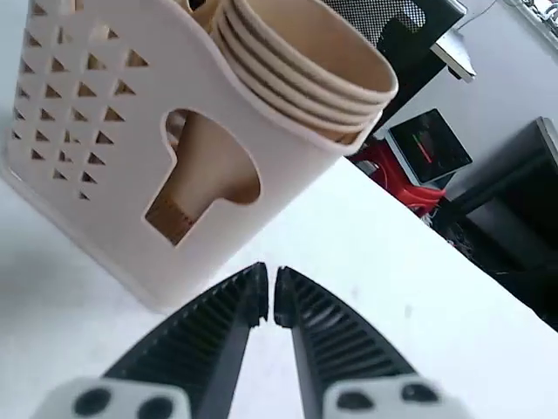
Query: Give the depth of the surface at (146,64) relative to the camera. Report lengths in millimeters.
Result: 155 millimeters
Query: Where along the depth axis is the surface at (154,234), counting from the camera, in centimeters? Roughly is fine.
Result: 21 centimeters
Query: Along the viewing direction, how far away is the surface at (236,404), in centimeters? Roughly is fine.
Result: 24 centimeters
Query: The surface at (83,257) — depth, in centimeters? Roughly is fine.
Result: 23 centimeters
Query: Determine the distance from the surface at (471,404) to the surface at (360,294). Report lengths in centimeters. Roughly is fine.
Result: 15 centimeters
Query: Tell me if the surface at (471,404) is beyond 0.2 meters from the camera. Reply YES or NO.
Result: YES
